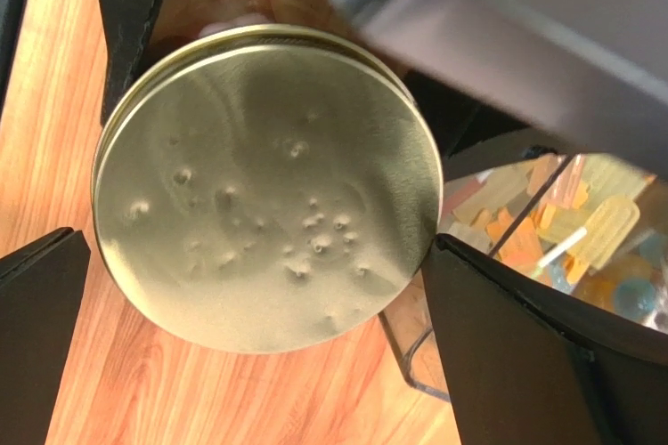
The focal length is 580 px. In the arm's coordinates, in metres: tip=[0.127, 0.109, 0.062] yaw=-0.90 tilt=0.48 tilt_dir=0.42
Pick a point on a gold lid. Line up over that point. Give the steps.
Gold lid: pixel (270, 172)
Where the gripper would land: (250, 246)
Error right in the image ≈ 0.003 m
Error up in the image ≈ 0.026 m
Image right, in the arm's axes = (cos(yaw), sin(yaw)) = (cos(-0.90), sin(-0.90)) = (0.622, -0.783)
Image up, in the arm's axes = (-sin(yaw), cos(yaw)) = (0.783, 0.622)
Move = error right × image right + error up × image up = 0.003 × (0.622, -0.783) + 0.026 × (0.783, 0.622) = (0.022, 0.014) m
New position = tip + move = (0.127, 0.109) + (0.022, 0.014) = (0.149, 0.123) m
Distance to move = √(0.022² + 0.014²) = 0.026 m
Lined up to begin with (within 0.02 m)? 0.026 ≥ 0.02, so no
